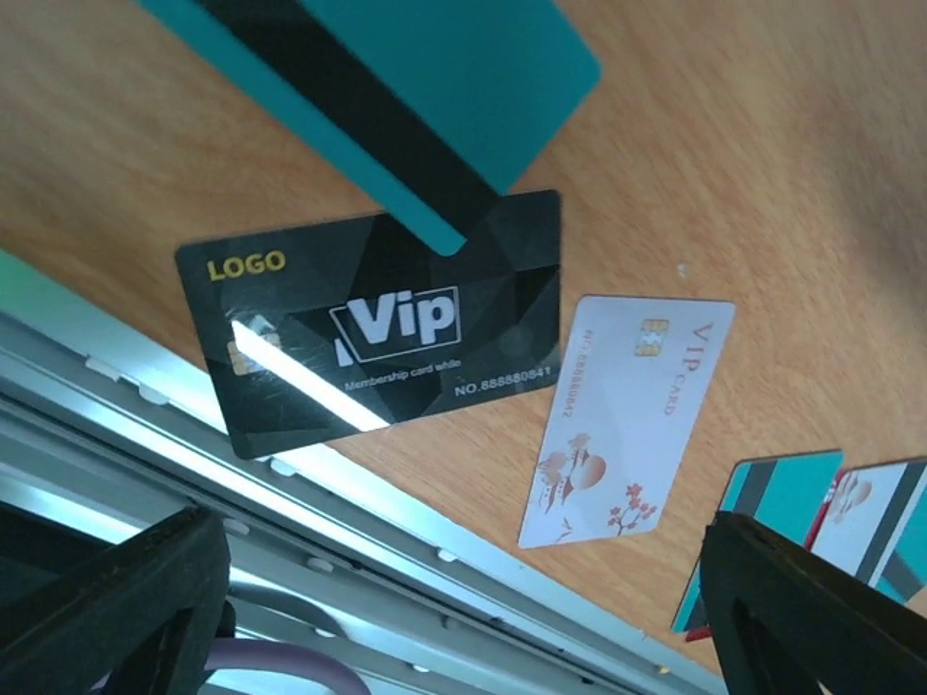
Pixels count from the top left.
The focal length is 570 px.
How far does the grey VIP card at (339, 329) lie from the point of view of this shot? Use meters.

0.129 meters

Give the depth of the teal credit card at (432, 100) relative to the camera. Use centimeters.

11.4 centimeters

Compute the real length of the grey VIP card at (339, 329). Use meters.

0.084 meters

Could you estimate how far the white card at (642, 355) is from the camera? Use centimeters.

16.1 centimeters

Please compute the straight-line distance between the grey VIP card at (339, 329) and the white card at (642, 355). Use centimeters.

8.5 centimeters

